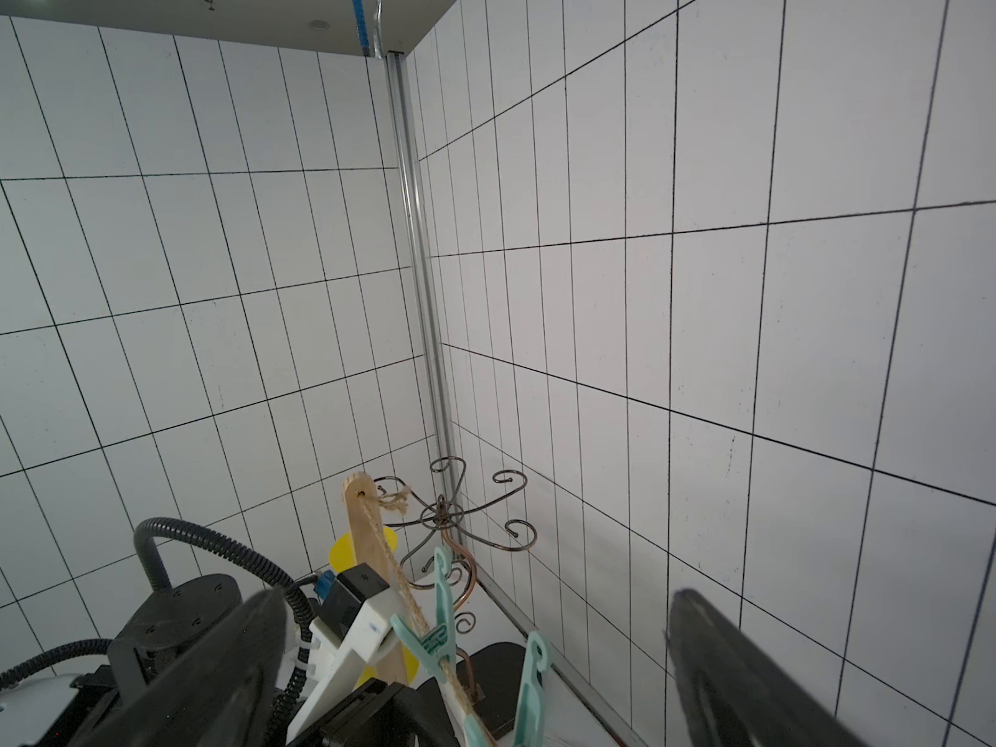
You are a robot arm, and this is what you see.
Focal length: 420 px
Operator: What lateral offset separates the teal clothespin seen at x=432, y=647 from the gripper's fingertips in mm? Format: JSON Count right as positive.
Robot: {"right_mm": -25}
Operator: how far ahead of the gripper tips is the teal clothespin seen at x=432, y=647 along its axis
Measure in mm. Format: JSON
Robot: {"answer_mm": 81}
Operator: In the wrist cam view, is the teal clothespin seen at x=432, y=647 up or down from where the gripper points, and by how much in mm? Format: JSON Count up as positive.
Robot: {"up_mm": -142}
